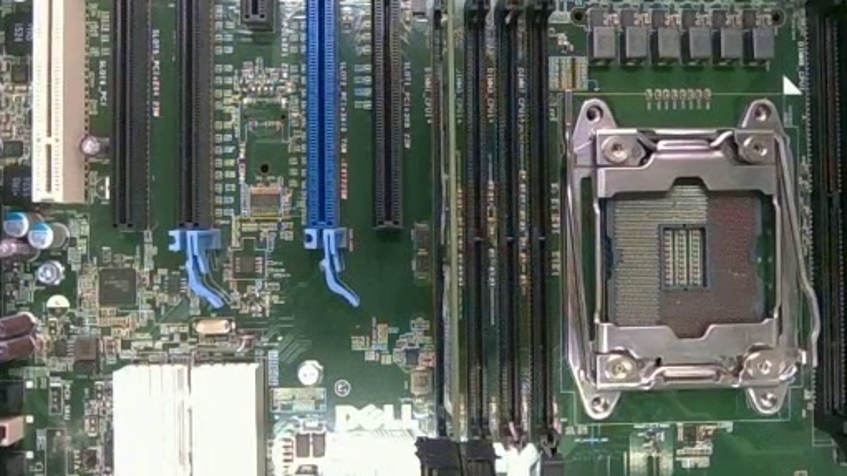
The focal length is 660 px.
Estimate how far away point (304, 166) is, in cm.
21.3
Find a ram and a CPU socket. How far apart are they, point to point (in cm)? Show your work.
Ram: pixel (448, 196), depth ≈ 21.3 cm
CPU socket: pixel (692, 246), depth ≈ 21.2 cm
Gap in the image plane ≈ 8.1 cm
Depth gap = 21.3 - 21.2 = 0.1 cm
Straight-line distance = √(gap in the image plane² + depth gap²) = √(8.1² + 0.1²) = 8.1 cm
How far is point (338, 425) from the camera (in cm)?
21.1
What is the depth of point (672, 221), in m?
0.21
